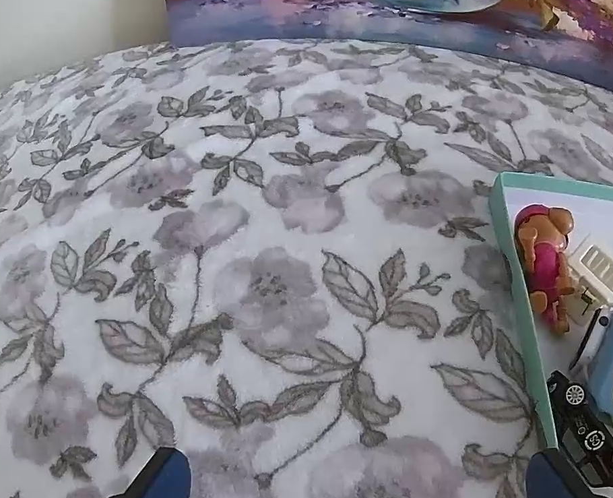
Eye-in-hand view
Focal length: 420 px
Camera-to-pixel <71, 362> range?
A) 23 cm
B) 93 cm
C) 46 cm
=> A
Along the viewing direction, how far away is pixel <226, 485>?
A) 18 cm
B) 27 cm
=> A
Pixel <511, 44> is how far from the camera?
A) 66 cm
B) 42 cm
C) 17 cm
D) 26 cm
=> B
